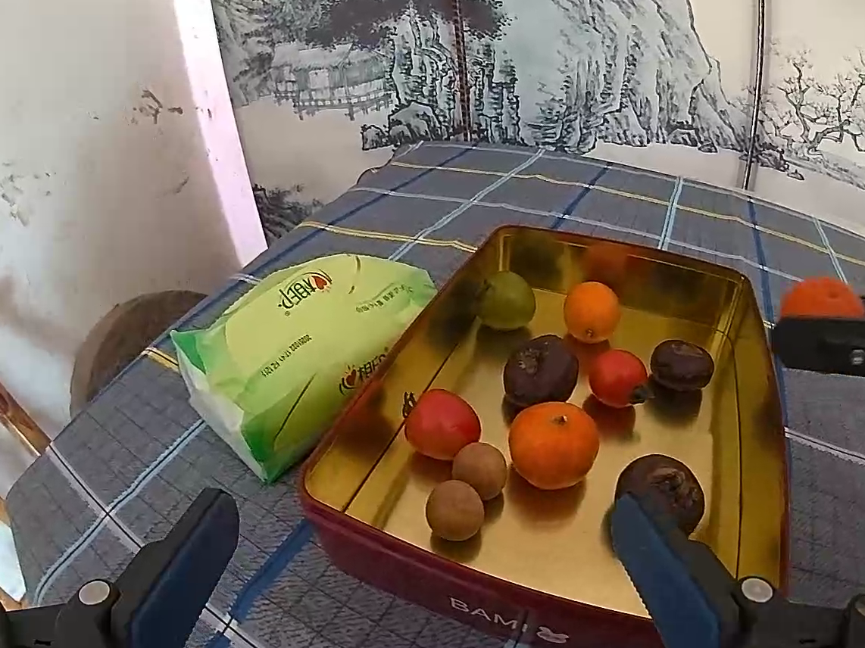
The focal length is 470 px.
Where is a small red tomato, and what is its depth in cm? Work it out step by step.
Pixel: (438, 425)
Endpoints: (417, 450), (466, 402)
Span in pixels = √((466 - 417)² + (450 - 402)²) = 69 px
Real span ≈ 3.1 cm
Distance from the camera = focal length × real span / span in pixels = 470 × 3.1 / 69 = 21.1 cm
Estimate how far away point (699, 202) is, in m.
0.47
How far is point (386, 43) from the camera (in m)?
0.66
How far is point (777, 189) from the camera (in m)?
0.58
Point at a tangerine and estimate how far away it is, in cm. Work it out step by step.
Pixel: (552, 438)
Endpoints: (551, 402), (557, 489)
Span in pixels = √((557 - 551)² + (489 - 402)²) = 87 px
Real span ≈ 3.7 cm
Distance from the camera = focal length × real span / span in pixels = 470 × 3.7 / 87 = 20.0 cm
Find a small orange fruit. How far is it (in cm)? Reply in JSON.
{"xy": [590, 305], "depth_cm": 26.0}
